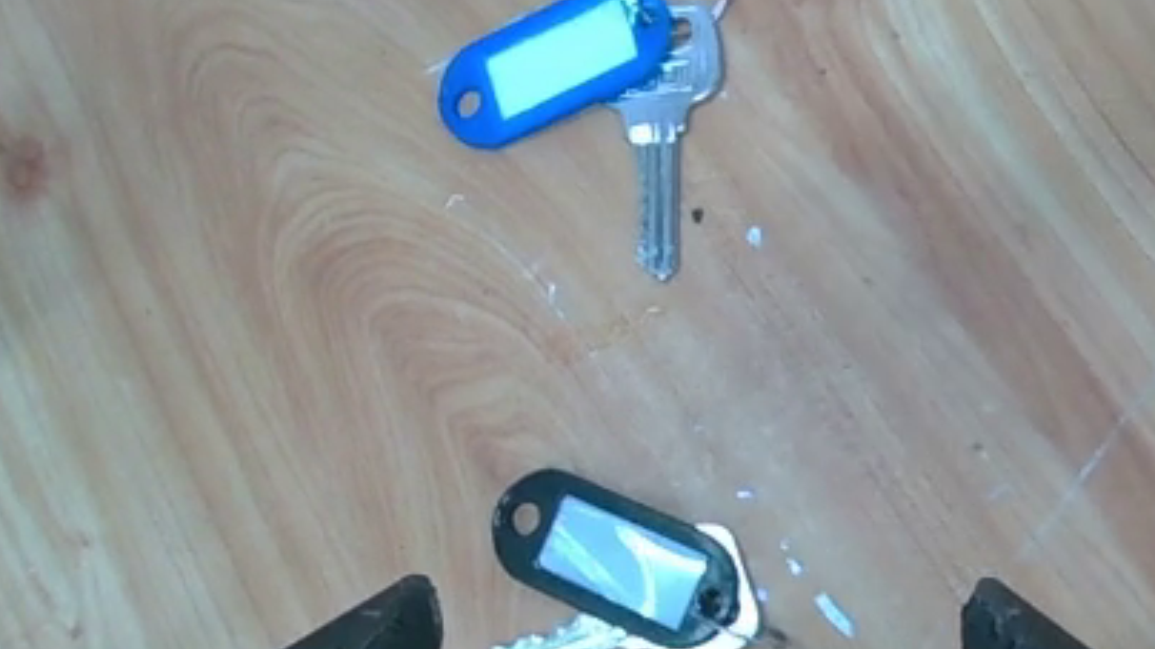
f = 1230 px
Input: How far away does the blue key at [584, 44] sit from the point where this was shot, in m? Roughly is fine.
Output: Around 0.23 metres.
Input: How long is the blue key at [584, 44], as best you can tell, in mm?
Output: It measures roughly 49 millimetres.
